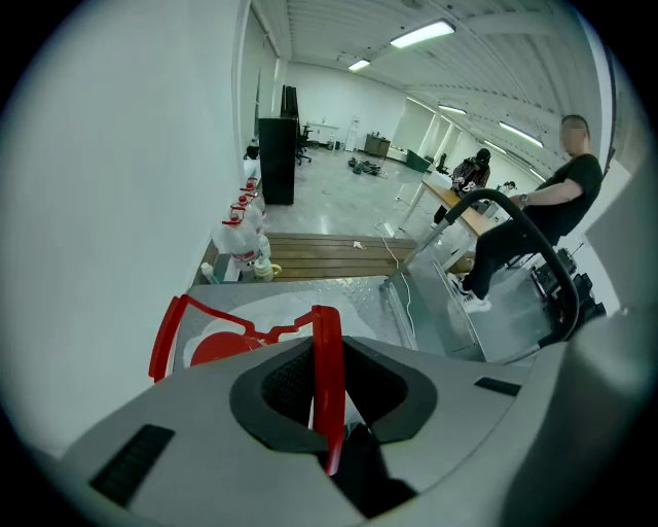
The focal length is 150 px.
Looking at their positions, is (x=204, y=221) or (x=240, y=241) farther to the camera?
(x=240, y=241)

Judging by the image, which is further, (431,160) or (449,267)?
(431,160)

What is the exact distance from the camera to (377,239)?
1.743m

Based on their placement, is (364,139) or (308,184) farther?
(364,139)

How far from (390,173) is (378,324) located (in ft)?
16.030

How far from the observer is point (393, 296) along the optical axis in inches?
31.27

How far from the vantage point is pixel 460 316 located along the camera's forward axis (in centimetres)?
40.3

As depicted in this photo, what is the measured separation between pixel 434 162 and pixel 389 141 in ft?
9.475

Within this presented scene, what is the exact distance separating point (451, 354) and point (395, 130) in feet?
24.174

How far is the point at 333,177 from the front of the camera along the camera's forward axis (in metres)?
3.003

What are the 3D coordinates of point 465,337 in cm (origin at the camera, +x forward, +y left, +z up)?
(37.3, -44.2, -24.1)

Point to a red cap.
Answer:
[220,349]

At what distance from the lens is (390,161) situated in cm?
555.6

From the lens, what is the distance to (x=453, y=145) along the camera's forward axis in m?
5.029

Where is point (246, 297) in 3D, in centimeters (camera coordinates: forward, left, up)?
(66.0, 38.4, -16.4)

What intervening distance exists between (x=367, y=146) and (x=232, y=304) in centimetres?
673.0

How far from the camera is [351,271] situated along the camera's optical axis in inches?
51.06

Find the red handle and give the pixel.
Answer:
(326, 382)

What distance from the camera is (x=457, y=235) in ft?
8.320
